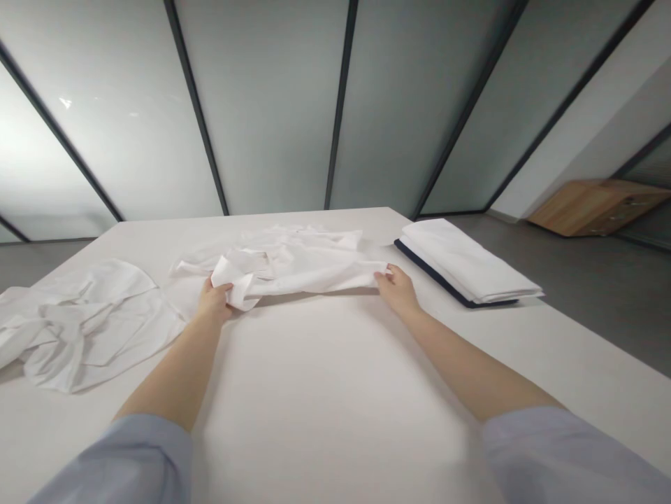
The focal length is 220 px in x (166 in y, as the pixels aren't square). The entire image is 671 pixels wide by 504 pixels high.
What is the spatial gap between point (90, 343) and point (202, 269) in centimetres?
27.6

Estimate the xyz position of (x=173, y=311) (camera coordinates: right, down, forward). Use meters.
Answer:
(-0.339, 0.171, 0.397)

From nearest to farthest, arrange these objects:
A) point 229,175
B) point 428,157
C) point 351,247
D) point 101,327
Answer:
point 101,327
point 351,247
point 229,175
point 428,157

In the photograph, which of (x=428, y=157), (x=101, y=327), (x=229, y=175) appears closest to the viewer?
(x=101, y=327)

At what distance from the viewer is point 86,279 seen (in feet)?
1.454

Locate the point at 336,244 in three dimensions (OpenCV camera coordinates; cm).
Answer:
(0.0, -3.0, 69.9)

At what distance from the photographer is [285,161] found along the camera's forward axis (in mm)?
1802

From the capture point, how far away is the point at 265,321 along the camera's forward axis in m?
0.419

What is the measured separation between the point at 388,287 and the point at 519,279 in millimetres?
279

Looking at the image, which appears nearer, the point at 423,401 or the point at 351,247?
the point at 423,401

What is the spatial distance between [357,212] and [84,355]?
1.005 metres

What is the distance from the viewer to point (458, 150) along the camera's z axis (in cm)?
216.4

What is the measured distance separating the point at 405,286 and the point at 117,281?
2.268 ft

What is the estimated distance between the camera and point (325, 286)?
48.1 cm

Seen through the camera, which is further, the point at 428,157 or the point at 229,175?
the point at 428,157

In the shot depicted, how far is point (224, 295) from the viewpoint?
0.400m

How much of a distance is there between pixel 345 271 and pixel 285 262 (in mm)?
161

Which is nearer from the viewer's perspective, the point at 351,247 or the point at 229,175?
the point at 351,247

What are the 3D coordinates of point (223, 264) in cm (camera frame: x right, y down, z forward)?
(-24.9, 3.8, 44.8)

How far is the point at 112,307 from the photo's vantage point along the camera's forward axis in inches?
14.74

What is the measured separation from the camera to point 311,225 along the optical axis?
0.834 m

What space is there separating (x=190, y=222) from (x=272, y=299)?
609 millimetres

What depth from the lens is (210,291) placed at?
0.385 m
